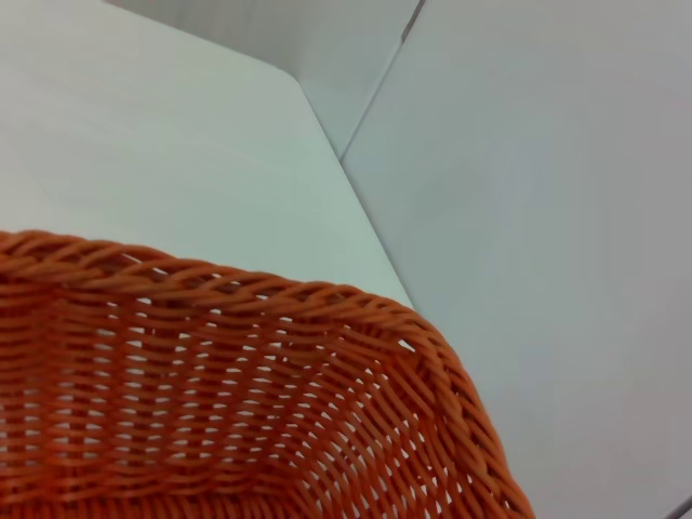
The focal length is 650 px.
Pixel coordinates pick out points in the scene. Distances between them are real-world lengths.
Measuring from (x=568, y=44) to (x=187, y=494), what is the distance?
0.304 meters

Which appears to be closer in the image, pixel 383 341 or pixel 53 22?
pixel 383 341

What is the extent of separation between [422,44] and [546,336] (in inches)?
10.76

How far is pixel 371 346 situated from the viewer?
0.256 m

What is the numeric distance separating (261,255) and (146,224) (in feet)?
0.242

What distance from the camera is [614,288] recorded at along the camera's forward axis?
12.43 inches

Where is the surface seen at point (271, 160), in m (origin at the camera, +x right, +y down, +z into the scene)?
(-0.068, -0.084, 0.547)

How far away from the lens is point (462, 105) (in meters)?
0.456

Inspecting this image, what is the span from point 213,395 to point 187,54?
477 mm

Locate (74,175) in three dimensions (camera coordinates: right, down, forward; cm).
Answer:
(-17.2, -5.2, 40.6)

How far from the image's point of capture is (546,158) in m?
0.372

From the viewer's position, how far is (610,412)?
0.982 feet

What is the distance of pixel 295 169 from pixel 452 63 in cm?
15.9

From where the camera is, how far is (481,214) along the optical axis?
1.357ft

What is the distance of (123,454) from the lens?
0.257 meters

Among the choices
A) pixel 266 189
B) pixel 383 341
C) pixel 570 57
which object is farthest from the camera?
pixel 266 189

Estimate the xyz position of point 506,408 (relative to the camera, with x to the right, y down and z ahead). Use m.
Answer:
(0.082, 0.079, 0.353)

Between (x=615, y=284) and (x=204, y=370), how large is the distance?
7.73 inches

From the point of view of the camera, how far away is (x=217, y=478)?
0.922ft

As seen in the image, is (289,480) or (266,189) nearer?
(289,480)

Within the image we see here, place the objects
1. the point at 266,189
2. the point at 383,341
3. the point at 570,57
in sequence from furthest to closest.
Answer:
the point at 266,189, the point at 570,57, the point at 383,341

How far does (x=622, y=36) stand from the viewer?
33.6cm

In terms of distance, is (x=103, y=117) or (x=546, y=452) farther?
(x=103, y=117)
